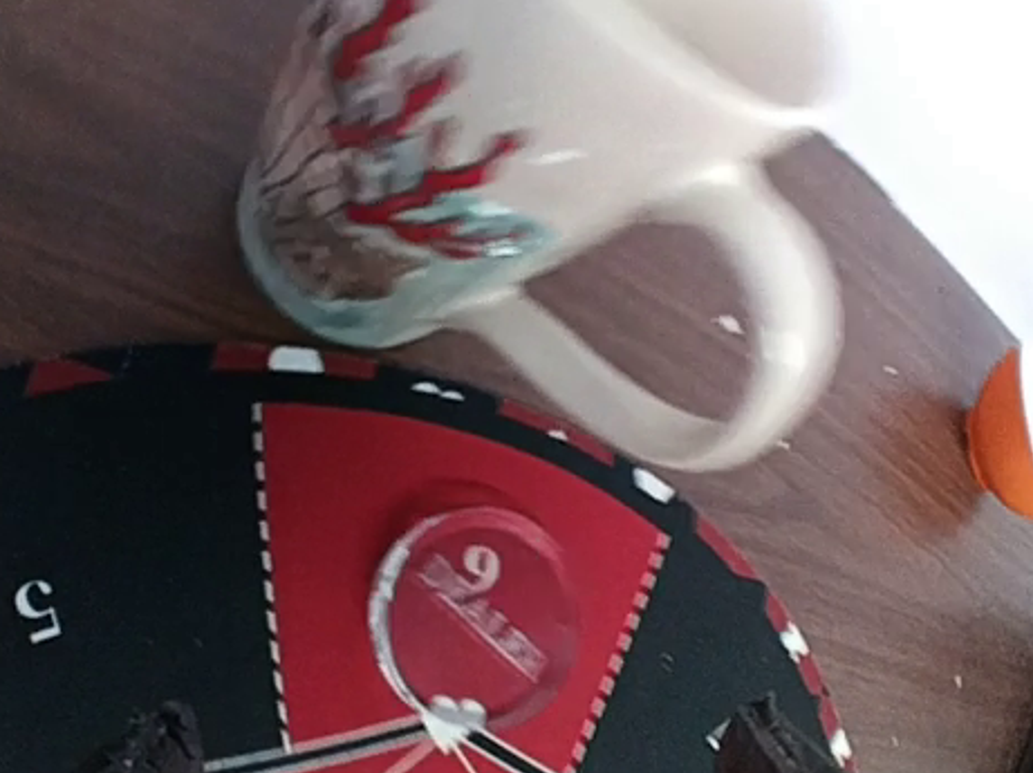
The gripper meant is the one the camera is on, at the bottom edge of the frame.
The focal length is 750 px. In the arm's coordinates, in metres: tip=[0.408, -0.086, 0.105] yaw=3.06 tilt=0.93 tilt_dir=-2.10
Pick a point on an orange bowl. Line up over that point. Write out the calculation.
Orange bowl: at (1022, 424)
Spot straight below the gripper: (276, 702)
Offset right in the picture ≈ 0.377 m
Offset up in the picture ≈ 0.107 m
Picture right, in the arm's axes = (cos(yaw), sin(yaw)) = (cos(3.06), sin(3.06)) = (-0.997, 0.082)
Picture up, in the arm's axes = (-sin(yaw), cos(yaw)) = (-0.082, -0.997)
Move = offset right × picture right + offset up × picture up = 0.377 × (-0.997, 0.082) + 0.107 × (-0.082, -0.997) = (-0.385, -0.076) m
Target = tip + move = (0.408, -0.086) + (-0.385, -0.076) = (0.023, -0.162) m
Length of the move = √((-0.385)² + (-0.076)²) = 0.392 m
Already lined up (within 0.02 m)? 0.392 ≥ 0.02, so no
